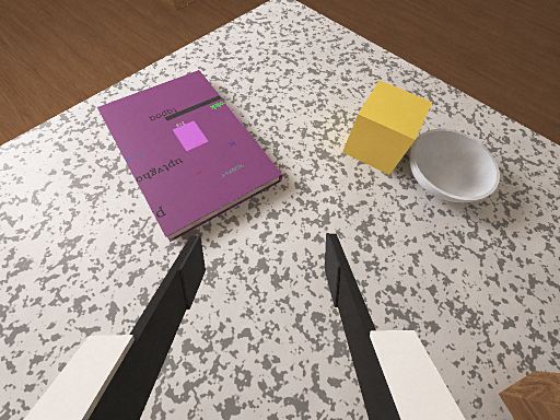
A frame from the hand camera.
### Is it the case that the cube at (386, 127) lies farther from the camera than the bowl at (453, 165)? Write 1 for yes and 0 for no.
0

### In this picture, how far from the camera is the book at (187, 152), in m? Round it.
0.27 m

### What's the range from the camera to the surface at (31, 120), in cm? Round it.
148 cm

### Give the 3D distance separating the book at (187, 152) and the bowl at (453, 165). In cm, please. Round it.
28 cm

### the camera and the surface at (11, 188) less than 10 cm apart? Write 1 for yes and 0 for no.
0

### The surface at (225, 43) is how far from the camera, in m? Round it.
0.37 m

